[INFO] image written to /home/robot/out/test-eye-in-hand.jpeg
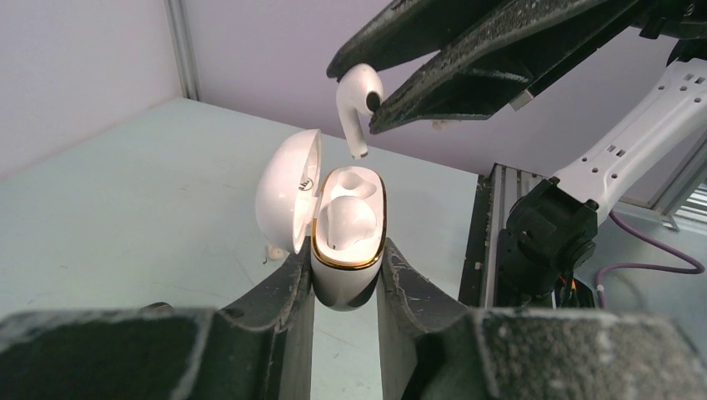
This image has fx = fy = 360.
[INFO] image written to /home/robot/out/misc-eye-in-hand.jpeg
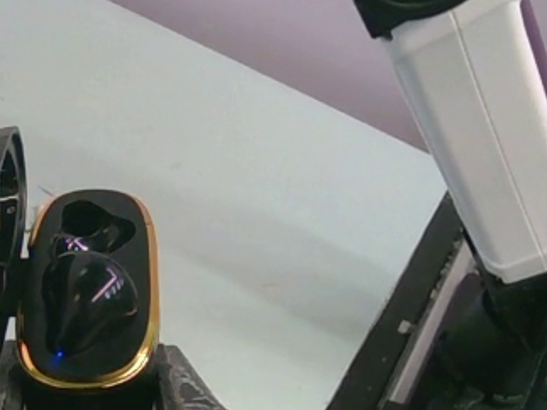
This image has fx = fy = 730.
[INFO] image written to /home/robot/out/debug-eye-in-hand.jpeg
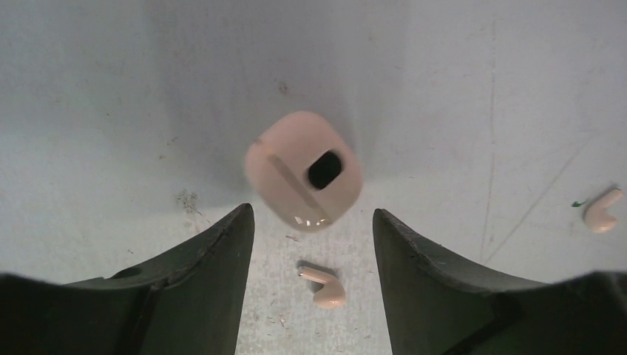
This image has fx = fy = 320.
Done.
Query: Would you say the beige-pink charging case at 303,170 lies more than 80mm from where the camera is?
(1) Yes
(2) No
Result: 1
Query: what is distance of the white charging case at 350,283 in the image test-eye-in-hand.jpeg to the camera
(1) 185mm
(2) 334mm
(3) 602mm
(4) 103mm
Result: 4
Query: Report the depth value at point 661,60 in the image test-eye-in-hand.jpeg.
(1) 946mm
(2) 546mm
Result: 2
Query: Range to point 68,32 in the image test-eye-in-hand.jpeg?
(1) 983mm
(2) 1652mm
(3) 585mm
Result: 3
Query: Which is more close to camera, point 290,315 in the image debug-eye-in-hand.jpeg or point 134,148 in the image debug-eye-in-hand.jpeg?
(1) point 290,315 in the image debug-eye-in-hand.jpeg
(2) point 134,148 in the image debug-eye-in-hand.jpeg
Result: 2
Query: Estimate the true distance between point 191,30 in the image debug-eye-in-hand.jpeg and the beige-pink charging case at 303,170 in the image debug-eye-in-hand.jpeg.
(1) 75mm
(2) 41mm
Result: 1
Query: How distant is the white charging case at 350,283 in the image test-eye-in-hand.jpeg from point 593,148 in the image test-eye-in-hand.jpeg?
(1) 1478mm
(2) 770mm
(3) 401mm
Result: 3
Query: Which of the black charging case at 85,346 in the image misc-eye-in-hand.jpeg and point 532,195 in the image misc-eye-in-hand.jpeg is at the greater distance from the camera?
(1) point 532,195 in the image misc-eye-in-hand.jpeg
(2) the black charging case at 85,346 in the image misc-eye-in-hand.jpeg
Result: 1
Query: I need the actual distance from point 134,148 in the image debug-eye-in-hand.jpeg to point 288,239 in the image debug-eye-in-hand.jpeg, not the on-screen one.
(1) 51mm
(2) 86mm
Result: 2
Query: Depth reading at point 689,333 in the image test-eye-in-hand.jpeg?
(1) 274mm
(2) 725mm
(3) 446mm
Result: 3
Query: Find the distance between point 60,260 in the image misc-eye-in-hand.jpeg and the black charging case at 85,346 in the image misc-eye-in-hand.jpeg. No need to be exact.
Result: 16mm.
